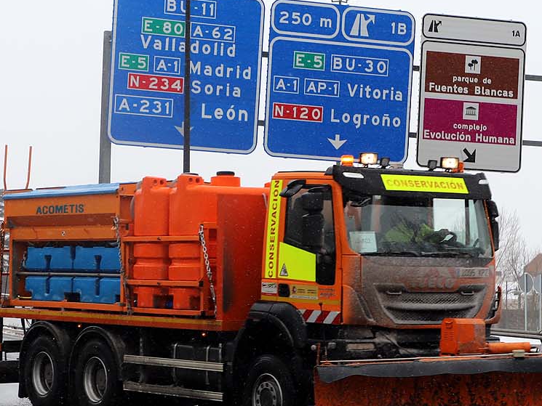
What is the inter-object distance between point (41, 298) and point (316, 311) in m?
5.55

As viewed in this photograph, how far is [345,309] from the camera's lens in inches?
475

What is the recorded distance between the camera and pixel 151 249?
1443 centimetres

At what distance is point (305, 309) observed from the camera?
488 inches

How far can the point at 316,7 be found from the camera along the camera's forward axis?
21163 millimetres

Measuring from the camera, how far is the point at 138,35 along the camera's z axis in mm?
20723

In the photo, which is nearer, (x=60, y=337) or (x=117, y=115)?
(x=60, y=337)

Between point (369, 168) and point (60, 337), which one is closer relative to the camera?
point (369, 168)

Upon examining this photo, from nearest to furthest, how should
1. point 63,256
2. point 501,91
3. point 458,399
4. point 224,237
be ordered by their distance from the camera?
point 458,399 < point 224,237 < point 63,256 < point 501,91

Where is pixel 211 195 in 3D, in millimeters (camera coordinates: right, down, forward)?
(-671, -82, 13747)

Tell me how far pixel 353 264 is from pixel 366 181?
90 centimetres

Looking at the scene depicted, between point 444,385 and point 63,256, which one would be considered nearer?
point 444,385

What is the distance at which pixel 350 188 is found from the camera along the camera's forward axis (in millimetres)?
12404

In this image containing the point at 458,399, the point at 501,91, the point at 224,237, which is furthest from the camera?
the point at 501,91

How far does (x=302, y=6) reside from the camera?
21.1 m

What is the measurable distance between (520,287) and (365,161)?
142 ft

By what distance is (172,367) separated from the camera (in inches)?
557

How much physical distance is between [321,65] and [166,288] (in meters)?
8.04

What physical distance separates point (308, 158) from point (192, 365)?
24.6ft

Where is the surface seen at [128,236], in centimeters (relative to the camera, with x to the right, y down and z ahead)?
(-173, 41, 1478)

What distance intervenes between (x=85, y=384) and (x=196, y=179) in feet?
11.0

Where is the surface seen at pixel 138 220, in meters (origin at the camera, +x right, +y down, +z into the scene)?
(-1.59, 0.21, 14.63)

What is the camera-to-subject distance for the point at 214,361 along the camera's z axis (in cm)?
1355
